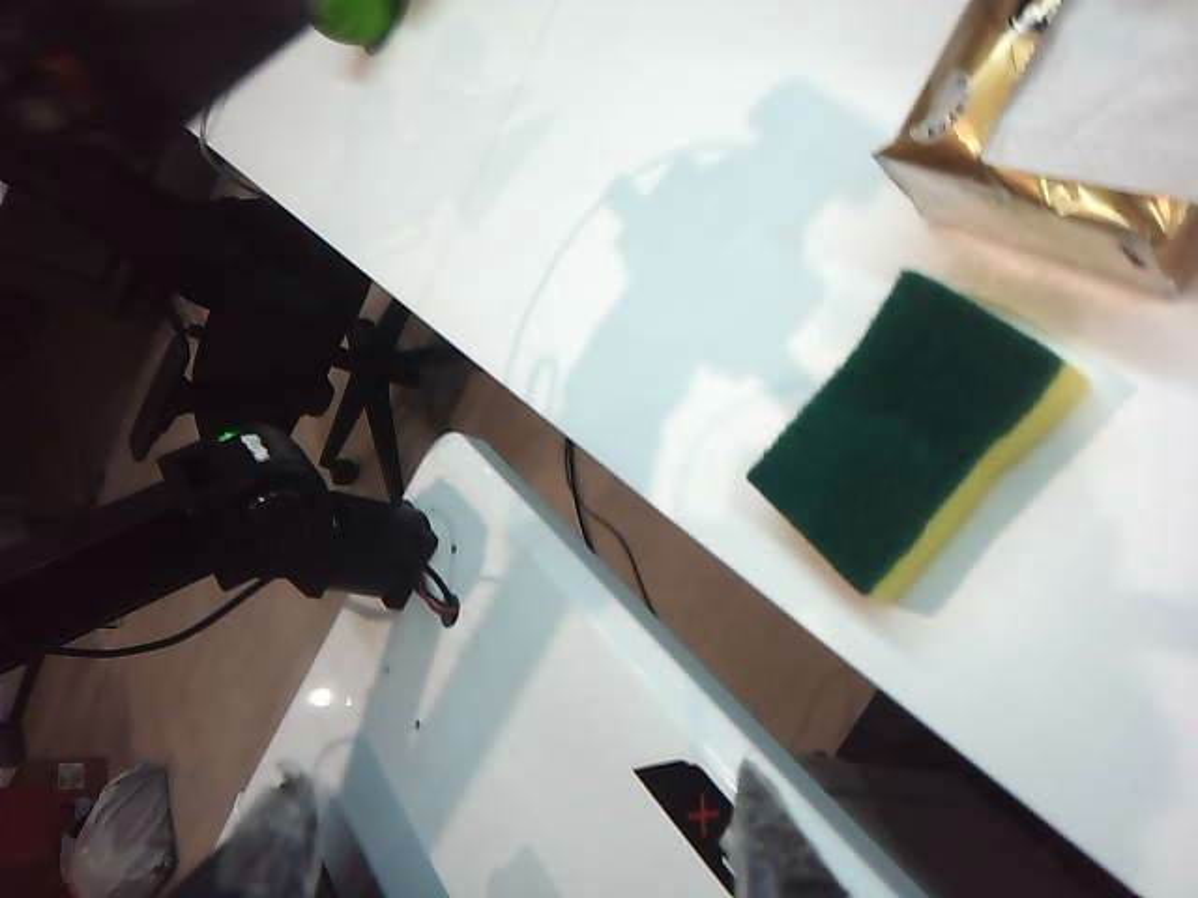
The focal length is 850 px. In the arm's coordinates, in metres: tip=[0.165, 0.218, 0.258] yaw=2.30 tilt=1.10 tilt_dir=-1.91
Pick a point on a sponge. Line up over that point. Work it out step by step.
Sponge: pixel (942, 393)
Going straight down, the gripper lands at: (1133, 776)
Gap right in the image ≈ -0.031 m
Gap up in the image ≈ 0.123 m
Image right, in the arm's axes = (cos(yaw), sin(yaw)) = (cos(2.30), sin(2.30)) = (-0.666, 0.746)
Image up, in the arm's axes = (-sin(yaw), cos(yaw)) = (-0.746, -0.666)
Move = gap right × image right + gap up × image up = -0.031 × (-0.666, 0.746) + 0.123 × (-0.746, -0.666) = (-0.071, -0.105) m
Goal = tip + move = (0.165, 0.218) + (-0.071, -0.105) = (0.094, 0.113) m
Distance to move = √((-0.071)² + (-0.105)²) = 0.127 m
Lined up already (within 0.02 m)? 0.127 ≥ 0.02, so no
